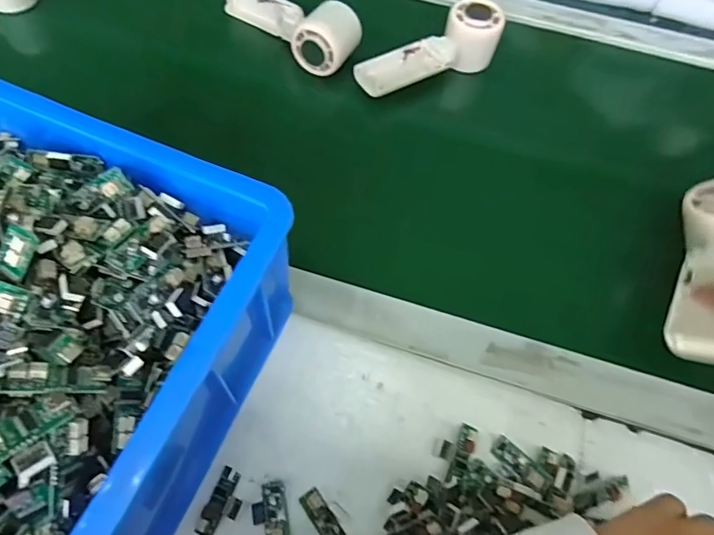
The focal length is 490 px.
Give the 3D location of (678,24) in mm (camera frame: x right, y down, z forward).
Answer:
(383, -291, 595)

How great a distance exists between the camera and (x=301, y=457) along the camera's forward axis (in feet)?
1.075

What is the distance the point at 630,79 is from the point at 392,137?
1.408 feet

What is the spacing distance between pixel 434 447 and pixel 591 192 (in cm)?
61.3

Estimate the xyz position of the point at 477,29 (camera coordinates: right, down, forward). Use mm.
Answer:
(122, -241, 496)

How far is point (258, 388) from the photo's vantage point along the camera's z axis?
1.119 ft

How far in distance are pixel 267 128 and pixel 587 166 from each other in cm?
51.7

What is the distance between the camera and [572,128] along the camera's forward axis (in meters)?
0.794

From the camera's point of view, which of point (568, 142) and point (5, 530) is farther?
point (568, 142)

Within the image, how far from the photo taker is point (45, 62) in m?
0.556

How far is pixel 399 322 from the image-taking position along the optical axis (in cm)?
39.1

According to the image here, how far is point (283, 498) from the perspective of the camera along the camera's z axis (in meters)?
0.313

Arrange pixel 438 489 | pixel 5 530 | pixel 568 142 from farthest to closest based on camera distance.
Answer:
pixel 568 142 > pixel 438 489 > pixel 5 530

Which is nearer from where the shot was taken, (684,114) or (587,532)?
(587,532)

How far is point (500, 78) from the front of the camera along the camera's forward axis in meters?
0.798

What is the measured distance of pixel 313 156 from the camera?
0.600m

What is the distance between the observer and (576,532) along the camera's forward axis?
0.692ft

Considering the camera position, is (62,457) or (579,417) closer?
(62,457)

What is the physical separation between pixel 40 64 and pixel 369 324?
19.96 inches

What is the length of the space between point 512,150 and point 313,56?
0.456 meters

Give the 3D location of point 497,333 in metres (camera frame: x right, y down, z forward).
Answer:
(0.109, 0.051, 0.392)

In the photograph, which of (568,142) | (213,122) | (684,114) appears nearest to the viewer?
(213,122)

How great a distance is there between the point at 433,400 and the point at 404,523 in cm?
8.1
